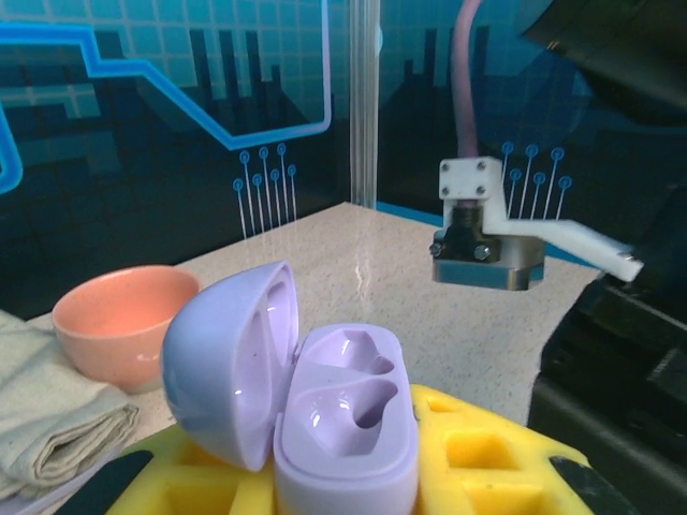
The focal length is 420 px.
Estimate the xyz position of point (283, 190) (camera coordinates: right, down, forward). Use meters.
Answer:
(-0.101, -0.113, 0.710)

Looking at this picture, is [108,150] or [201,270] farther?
[201,270]

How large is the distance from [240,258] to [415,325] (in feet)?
0.934

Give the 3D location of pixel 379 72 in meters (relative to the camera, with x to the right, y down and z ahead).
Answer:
(0.065, -0.331, 0.746)

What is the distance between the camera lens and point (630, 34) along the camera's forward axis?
0.100 m

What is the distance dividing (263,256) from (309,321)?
0.595 ft

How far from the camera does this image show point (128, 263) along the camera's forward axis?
540 millimetres

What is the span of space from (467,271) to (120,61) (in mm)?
488

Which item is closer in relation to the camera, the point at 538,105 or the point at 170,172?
the point at 170,172

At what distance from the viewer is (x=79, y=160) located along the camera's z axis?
46.8 cm

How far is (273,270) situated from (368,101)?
743 mm

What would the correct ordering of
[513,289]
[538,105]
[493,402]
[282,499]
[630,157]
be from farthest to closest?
1. [538,105]
2. [630,157]
3. [493,402]
4. [513,289]
5. [282,499]

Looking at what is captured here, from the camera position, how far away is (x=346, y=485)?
0.051 m

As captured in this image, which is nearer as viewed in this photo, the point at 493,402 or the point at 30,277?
the point at 493,402

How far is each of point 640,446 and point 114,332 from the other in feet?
1.305

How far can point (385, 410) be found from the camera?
2.56 inches

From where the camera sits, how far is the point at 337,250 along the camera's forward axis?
0.620 metres

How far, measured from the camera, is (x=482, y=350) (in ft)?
1.322

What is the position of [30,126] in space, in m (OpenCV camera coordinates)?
(-0.322, -0.135, 0.426)

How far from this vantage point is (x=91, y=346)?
30.5cm

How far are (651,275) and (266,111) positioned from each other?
1.960 ft

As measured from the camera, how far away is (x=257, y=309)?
65 millimetres

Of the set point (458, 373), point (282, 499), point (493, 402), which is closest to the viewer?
point (282, 499)
